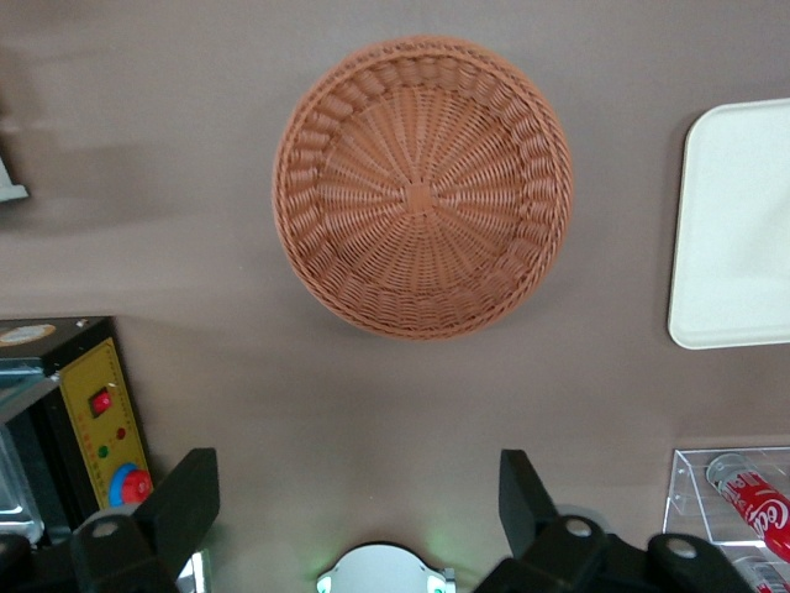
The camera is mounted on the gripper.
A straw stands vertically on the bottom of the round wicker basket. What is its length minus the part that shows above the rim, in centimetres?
4.7 centimeters
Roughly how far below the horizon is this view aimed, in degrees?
71 deg
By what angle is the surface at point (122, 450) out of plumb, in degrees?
0 deg
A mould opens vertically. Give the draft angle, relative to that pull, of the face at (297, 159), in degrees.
28 deg
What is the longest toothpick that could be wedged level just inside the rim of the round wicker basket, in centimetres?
27.4 centimeters
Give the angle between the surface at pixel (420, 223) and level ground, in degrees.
1 deg
